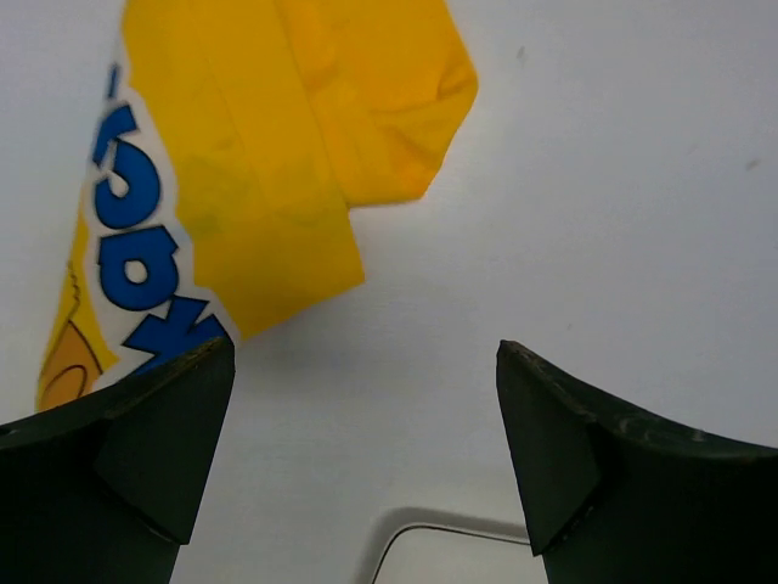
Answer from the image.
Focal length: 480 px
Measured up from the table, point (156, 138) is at 0.04 meters.
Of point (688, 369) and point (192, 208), point (688, 369) is lower.
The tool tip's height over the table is 0.19 meters.
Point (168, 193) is 0.05 meters above the table.
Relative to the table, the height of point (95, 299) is 0.05 meters.
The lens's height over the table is 0.33 meters.
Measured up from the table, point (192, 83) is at 0.04 meters.
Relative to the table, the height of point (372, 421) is 0.00 meters.
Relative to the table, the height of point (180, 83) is 0.04 meters.
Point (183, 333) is 0.04 meters above the table.
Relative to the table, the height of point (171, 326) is 0.04 meters.
